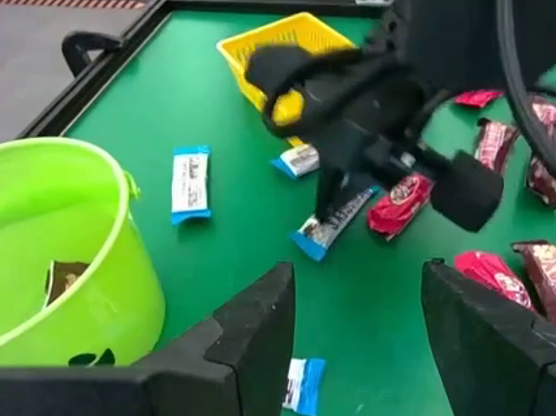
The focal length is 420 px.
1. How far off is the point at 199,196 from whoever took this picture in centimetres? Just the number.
37.0
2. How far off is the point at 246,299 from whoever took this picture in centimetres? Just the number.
8.3
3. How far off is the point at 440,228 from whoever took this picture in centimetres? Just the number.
32.9
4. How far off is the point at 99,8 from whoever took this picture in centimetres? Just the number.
280.0
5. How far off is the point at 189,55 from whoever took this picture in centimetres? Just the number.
55.0
